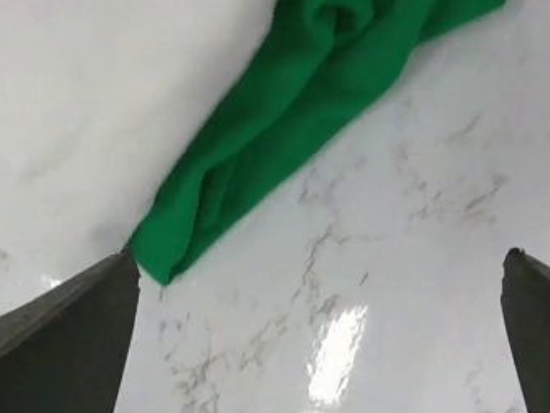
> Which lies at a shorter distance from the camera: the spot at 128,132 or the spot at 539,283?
the spot at 539,283
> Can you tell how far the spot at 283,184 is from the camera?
306 millimeters
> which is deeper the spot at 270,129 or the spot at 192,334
the spot at 192,334
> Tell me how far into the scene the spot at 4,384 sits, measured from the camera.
92 millimeters
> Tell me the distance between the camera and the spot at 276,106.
256 millimeters
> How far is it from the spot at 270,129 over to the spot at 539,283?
176 millimeters
